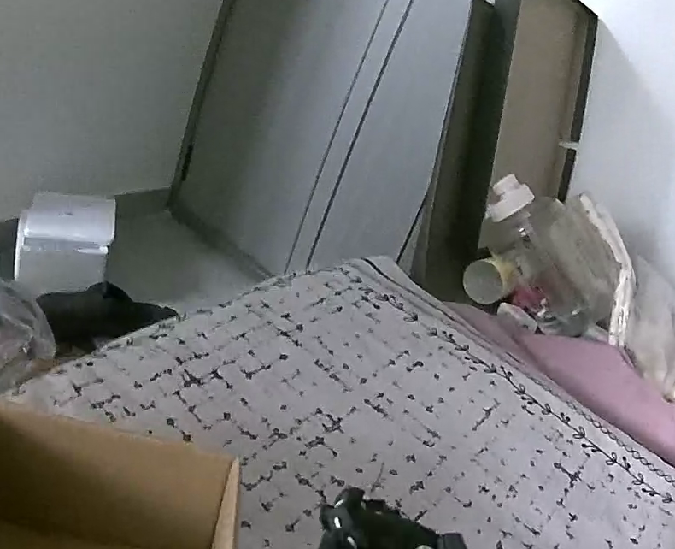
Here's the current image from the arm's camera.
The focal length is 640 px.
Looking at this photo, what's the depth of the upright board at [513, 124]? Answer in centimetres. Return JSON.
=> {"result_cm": 85.4}
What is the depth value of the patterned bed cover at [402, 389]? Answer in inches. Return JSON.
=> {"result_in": 21.7}
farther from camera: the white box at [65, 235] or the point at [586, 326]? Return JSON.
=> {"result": "white box at [65, 235]"}
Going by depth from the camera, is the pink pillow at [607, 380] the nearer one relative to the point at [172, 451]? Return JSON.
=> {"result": false}
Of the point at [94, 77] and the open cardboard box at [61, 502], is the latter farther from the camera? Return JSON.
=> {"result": false}
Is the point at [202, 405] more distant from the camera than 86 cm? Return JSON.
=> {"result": false}
